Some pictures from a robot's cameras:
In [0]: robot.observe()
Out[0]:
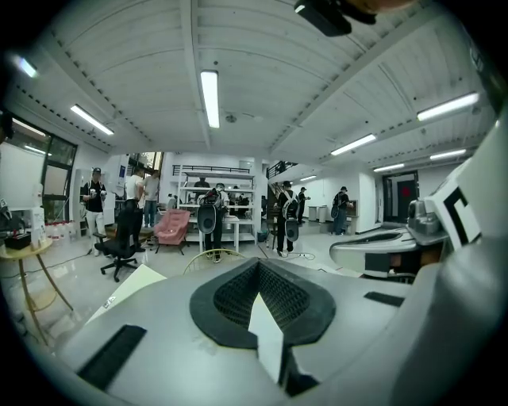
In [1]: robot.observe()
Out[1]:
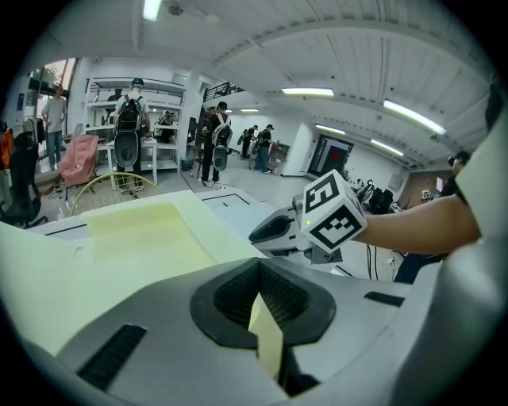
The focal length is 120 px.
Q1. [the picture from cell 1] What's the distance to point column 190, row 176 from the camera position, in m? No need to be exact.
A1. It's 2.4 meters away.

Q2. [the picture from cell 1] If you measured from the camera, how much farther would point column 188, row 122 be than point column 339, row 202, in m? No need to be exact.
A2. About 2.1 meters further away.

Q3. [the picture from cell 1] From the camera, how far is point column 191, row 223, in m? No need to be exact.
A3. Around 0.2 meters.

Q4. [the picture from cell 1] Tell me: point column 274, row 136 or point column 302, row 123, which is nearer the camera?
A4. It looks like point column 302, row 123 is nearer.

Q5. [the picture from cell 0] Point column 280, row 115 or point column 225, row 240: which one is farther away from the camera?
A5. Point column 225, row 240 is further.

